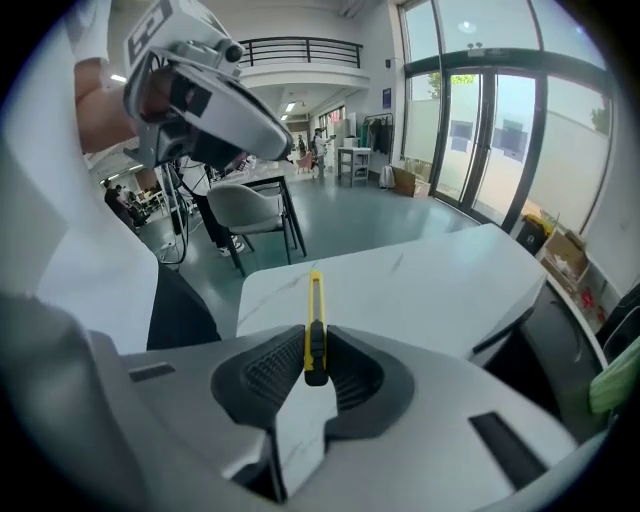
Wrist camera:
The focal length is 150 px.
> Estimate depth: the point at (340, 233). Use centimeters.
Relative to the camera, the point at (340, 233) sits at a depth of 176.4 cm.
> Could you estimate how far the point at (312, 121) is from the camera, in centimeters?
The point at (312, 121) has a depth from the camera of 470.4 cm.
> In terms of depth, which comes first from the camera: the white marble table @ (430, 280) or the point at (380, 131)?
Between the point at (380, 131) and the white marble table @ (430, 280), the nearer to the camera turns out to be the white marble table @ (430, 280).
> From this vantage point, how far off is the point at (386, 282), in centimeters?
The distance from the camera to the point at (386, 282) is 20.8 cm.
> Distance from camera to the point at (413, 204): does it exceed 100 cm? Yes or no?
yes
